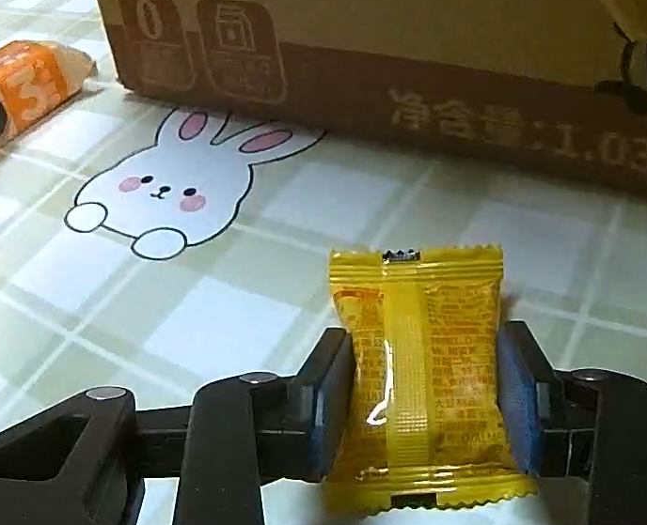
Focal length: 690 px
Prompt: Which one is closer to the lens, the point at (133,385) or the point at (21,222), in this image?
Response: the point at (133,385)

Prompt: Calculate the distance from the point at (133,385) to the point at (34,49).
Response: 192 mm

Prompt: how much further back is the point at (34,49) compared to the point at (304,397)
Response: 195 mm

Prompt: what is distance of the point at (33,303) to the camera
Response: 218 mm

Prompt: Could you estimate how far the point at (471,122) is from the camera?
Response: 220 mm

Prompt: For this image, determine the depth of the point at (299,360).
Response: 185 mm

